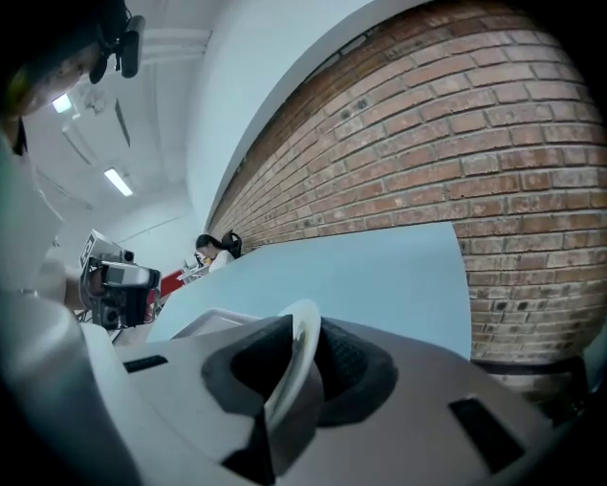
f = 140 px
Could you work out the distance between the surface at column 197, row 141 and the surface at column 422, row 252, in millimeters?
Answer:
2172 millimeters
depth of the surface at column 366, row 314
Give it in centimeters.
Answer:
18.2 centimeters
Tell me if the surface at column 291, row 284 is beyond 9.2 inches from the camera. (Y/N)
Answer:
Y
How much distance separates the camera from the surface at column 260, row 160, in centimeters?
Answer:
83.9 centimeters
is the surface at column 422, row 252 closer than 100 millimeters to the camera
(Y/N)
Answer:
N
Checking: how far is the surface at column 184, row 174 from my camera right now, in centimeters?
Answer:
281.7 centimeters
